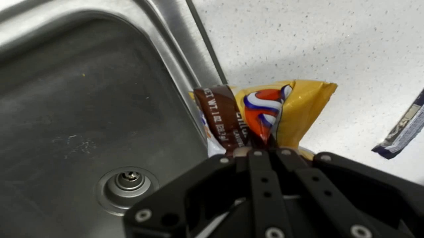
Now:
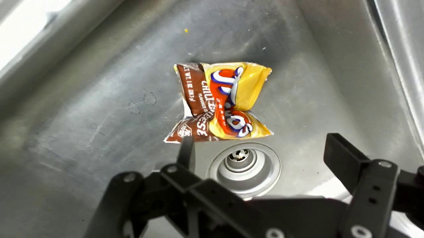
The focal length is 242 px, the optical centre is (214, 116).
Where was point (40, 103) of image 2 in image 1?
out of view
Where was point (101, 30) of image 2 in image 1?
[7, 62]
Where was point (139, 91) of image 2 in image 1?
[36, 113]
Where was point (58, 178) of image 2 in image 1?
out of view
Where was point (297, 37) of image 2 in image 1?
[173, 94]
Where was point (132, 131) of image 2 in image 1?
[24, 144]
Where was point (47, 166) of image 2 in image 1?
out of view
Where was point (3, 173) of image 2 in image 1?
out of view
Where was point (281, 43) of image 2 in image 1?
[161, 96]
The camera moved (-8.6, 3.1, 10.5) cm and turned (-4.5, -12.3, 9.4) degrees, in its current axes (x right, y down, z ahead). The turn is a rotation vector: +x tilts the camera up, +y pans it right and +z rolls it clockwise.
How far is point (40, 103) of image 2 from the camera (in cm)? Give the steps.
Same point in image 1: out of view, so can't triangulate
Estimated depth ≈ 27.4 cm
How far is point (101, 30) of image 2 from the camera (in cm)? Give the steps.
Same point in image 1: (7, 62)
Lens distortion: small
Corrected for the turn = (7, 62) rotated by (4.5, 12.3, -9.4) degrees = (75, 77)
Parallax in y = 77 - 30 = 47 px
Pixels from centre = 77 - 116 = -39 px
Depth = (focal length × move down - pixels from centre × move ahead) / parallax = (242 × 3.1 - (-39) × 10.5) / 47 = (750.2 - (-409.5)) / 47 = 1159.7 / 47 = 24.7 cm
